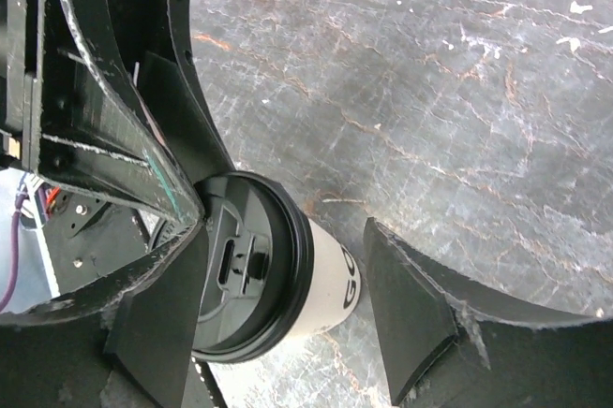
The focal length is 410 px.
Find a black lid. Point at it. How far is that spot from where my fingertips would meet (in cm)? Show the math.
Where the fingertips would meet: pixel (285, 230), depth ≈ 15.0 cm
Black lid: pixel (251, 234), depth ≈ 17.4 cm
Ahead = object depth − fingertip depth = 17.4 − 15.0 = 2.4 cm
Right of the fingertips ≈ -1.5 cm
Down from the fingertips ≈ 0.5 cm
Total distance = √(ahead² + right² + down²) = √(2.4² + (-1.5)² + 0.5²) = 2.9 cm
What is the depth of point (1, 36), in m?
0.189
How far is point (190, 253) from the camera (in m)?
0.122
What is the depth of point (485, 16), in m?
0.278
